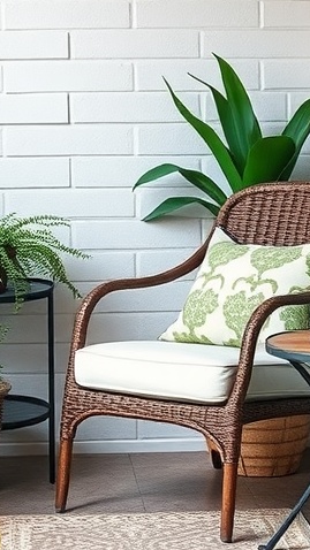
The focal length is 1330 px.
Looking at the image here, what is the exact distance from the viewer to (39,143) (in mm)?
4569

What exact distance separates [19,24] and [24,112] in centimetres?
30

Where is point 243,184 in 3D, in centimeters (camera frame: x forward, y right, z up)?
(434, 29, 30)

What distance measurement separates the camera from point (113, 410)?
3.80 m

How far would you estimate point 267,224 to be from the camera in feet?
14.0

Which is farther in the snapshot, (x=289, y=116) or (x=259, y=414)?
(x=289, y=116)

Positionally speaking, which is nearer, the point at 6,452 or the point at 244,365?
the point at 244,365

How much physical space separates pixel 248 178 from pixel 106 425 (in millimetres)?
1029

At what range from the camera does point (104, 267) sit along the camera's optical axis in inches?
182

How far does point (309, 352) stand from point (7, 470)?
155 centimetres

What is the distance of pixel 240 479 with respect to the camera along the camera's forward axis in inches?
169

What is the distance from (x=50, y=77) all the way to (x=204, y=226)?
0.75 m

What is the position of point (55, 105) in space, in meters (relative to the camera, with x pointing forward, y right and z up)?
(4.56, -0.34, 0.59)

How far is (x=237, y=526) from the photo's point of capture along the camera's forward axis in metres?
3.78

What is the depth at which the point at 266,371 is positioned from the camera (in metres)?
3.78

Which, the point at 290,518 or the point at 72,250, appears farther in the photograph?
the point at 72,250

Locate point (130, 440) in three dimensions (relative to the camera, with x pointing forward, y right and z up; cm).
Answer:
(468, -8, -57)

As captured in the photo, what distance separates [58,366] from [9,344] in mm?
190

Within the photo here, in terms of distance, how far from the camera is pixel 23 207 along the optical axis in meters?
4.60

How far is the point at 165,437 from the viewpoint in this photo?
468cm

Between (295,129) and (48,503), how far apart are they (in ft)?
4.72
